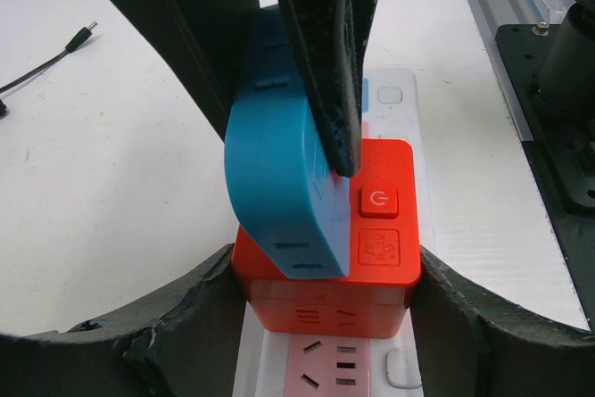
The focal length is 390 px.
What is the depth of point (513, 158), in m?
0.256
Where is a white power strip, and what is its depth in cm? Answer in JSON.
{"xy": [401, 116], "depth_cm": 23.6}
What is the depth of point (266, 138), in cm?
7.4
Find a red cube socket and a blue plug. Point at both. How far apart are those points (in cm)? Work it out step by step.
Red cube socket: at (376, 247), depth ≈ 12.0 cm
Blue plug: at (283, 167), depth ≈ 7.3 cm
Gap across the image ≈ 3.0 cm
Depth gap = 12.0 - 7.3 = 4.7 cm
Distance = sqrt(gap across the image^2 + depth gap^2) = sqrt(3.0^2 + 4.7^2) = 5.6 cm
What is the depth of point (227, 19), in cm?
7.9
